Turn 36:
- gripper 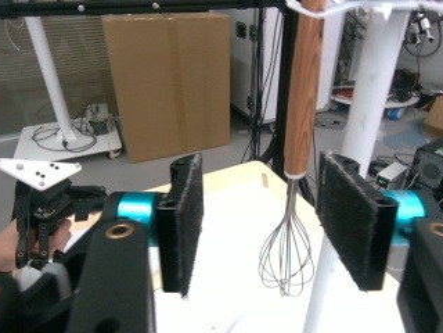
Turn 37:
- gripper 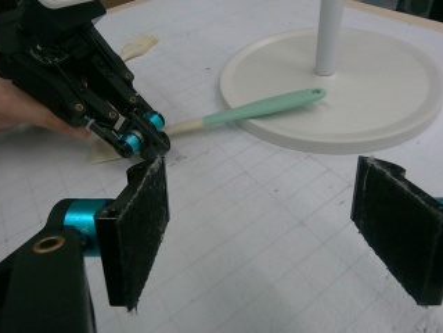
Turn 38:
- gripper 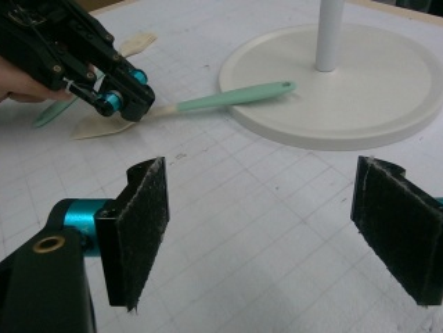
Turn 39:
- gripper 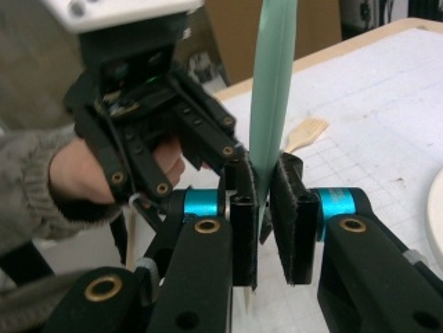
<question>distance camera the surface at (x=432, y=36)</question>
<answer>Approx. 1.5 feet.</answer>
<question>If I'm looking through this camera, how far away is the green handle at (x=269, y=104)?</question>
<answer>Approx. 0.3 feet.</answer>
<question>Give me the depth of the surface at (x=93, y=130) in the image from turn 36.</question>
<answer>Approx. 7.3 feet.</answer>
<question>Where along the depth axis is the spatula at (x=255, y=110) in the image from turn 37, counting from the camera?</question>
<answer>Approx. 0.8 feet.</answer>
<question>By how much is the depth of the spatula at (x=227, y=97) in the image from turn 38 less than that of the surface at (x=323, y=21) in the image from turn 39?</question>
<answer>4.9 feet.</answer>
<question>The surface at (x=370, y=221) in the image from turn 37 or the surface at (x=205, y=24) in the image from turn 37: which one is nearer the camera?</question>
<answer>The surface at (x=370, y=221) in the image from turn 37.</answer>
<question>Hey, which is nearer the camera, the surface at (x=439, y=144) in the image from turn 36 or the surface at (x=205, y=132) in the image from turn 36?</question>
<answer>The surface at (x=439, y=144) in the image from turn 36.</answer>
